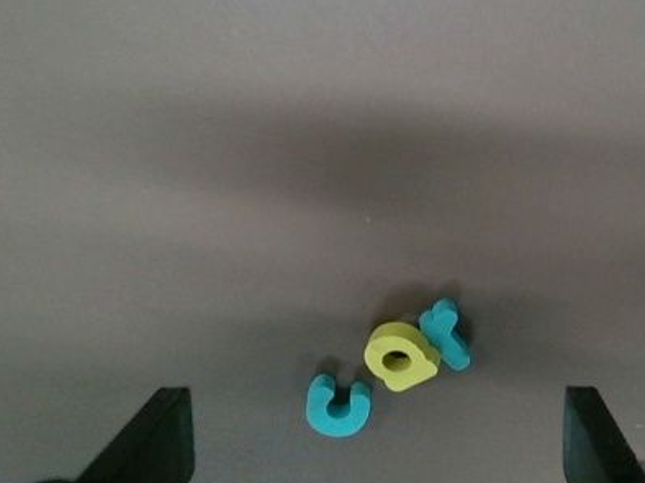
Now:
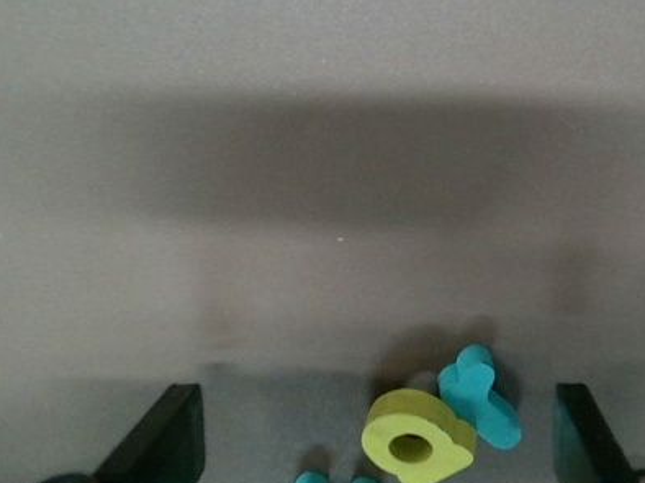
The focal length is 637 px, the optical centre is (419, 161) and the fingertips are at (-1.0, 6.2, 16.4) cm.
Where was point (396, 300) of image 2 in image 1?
[397, 263]
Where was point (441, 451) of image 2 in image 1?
[416, 363]
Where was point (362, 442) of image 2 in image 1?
[364, 354]
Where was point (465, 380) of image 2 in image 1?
[437, 320]
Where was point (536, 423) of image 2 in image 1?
[481, 356]
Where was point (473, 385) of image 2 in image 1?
[442, 324]
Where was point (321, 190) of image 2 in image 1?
[353, 184]
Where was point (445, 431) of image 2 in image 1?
[421, 350]
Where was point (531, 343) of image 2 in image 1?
[485, 301]
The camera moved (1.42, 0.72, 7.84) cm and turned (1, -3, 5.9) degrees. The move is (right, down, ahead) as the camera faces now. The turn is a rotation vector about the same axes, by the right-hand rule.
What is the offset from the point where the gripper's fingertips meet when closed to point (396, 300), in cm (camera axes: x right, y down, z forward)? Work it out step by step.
Match in image 1: (397, 263)
Lens distortion: small
Corrected for the turn = (397, 263) rotated by (-1, 3, -5.9) degrees = (441, 274)
Shift in x = 441 − 396 = 45 px
Pixels from centre = 441 − 419 = 22 px
Depth = (focal length × move right − pixels from centre × move ahead) ÷ shift = (637 × 1.42 − 22 × 7.84) ÷ 45 = (904.54 − 172.48) ÷ 45 = 732.06 ÷ 45 = 16.3 cm
Right of the camera = (x − centre x) × depth ÷ focal length = (396 − 419) × 16.3 ÷ 637 = -0.6 cm
Down from the camera = (y − centre y) × depth ÷ focal length = (300 − 161) × 16.3 ÷ 637 = 3.6 cm
Offset = (right, down, depth) − fingertips = (-0.6, 3.6, 16.3) − (-1.0, 6.2, 16.4) = (0.4, -2.6, -0.1) cm
Between the fingers? no
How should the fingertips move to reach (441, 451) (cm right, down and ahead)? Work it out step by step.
Match in image 1: (416, 363)
Lens distortion: small
Corrected for the turn = (416, 363) rotated by (-1, 3, -5.9) degrees = (471, 373)
Shift in y = 373 − 451 = -78 px
Pixels from centre = 373 − 161 = 212 px
Depth = (focal length × move down − pixels from centre × move ahead) ÷ shift = (637 × 0.72 − 212 × 7.84) ÷ (-78) = (458.64 − 1662.08) ÷ (-78) = -1203.44 ÷ (-78) = 15.4 cm
Right of the camera = (x − centre x) × depth ÷ focal length = (441 − 419) × 15.4 ÷ 637 = 0.5 cm
Down from the camera = (y − centre y) × depth ÷ focal length = (451 − 161) × 15.4 ÷ 637 = 7.0 cm
Offset = (right, down, depth) − fingertips = (0.5, 7.0, 15.4) − (-1.0, 6.2, 16.4) = (1.5, 0.8, -1.0) cm
Between the fingers? yes
